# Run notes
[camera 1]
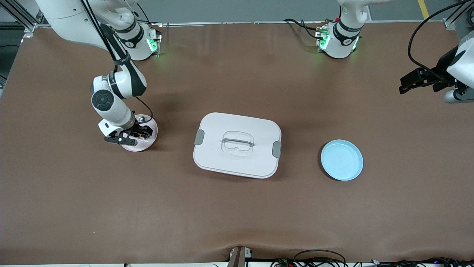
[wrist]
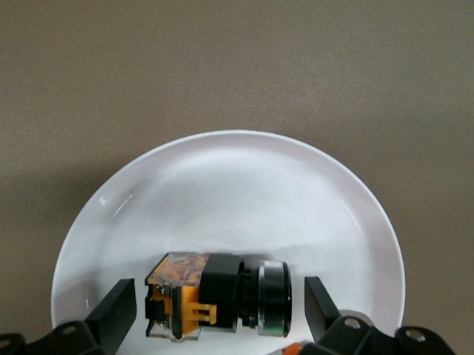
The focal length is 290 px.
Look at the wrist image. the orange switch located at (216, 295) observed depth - 12.9 cm
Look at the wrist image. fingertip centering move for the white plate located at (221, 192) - 0.2 cm to the right; 5.2 cm up
